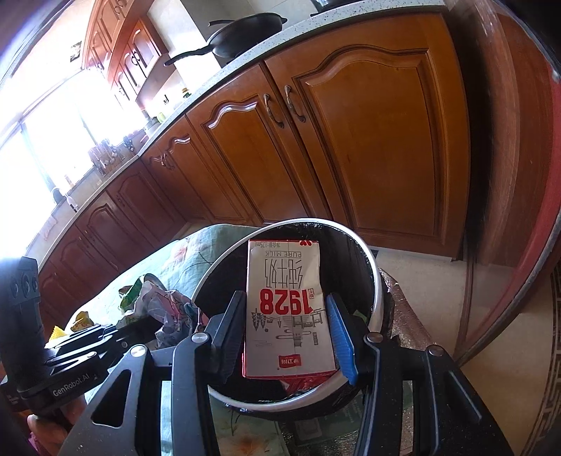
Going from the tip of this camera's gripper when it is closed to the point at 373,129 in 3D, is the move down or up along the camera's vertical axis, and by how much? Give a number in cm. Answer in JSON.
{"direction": "up", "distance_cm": 29.9}

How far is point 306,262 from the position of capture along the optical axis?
0.434 feet

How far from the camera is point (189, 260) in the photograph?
1.085ft

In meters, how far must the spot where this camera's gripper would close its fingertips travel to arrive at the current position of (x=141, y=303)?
0.11

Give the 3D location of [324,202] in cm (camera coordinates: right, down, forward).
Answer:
(13.2, -12.8, 71.8)

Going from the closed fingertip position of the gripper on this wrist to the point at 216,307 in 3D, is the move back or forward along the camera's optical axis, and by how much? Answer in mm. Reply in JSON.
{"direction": "forward", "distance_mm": 115}

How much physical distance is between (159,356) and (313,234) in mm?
200

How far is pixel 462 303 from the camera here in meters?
0.48

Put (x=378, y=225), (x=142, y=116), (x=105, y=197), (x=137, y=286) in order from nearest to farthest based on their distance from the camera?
(x=137, y=286)
(x=378, y=225)
(x=105, y=197)
(x=142, y=116)

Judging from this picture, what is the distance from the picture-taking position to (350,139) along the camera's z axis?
48.8 cm

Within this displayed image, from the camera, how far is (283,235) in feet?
0.85

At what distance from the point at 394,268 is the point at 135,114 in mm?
2580

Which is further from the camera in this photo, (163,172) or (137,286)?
(163,172)

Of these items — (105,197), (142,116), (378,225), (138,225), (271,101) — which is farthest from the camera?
(142,116)

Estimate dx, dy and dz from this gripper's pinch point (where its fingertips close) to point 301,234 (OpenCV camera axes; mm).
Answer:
(18, -43, 122)

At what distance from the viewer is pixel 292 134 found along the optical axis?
563 millimetres

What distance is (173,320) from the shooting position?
0.428 ft

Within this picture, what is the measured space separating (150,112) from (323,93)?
2244mm

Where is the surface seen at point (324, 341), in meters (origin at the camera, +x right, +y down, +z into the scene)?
(0.021, 0.053, 0.104)

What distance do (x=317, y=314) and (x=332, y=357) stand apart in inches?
1.01

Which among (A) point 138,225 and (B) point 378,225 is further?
(A) point 138,225

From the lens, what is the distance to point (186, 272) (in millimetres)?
310

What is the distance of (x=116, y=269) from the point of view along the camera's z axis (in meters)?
1.25

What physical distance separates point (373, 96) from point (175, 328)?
0.52m

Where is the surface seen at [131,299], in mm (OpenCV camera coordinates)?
(-234, 89, 260)

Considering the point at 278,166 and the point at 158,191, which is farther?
the point at 158,191
